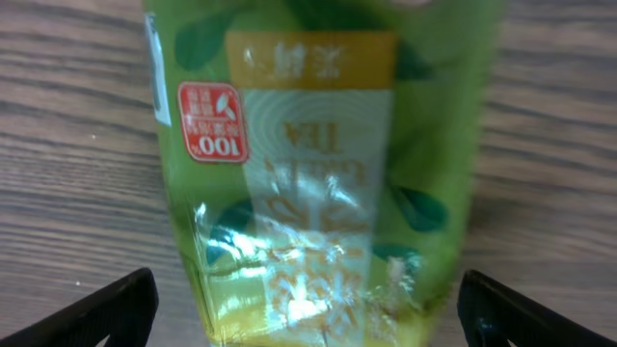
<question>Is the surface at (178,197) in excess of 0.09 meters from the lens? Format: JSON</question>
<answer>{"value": false}</answer>
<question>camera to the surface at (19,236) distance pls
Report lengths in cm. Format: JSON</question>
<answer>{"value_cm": 12.3}</answer>
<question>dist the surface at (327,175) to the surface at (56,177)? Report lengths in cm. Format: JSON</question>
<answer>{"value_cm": 10.3}</answer>
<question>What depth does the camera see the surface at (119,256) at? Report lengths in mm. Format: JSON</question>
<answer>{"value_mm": 125}</answer>
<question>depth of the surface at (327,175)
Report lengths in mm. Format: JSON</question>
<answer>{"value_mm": 66}</answer>
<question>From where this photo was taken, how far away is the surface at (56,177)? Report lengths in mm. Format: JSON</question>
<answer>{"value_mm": 110}</answer>
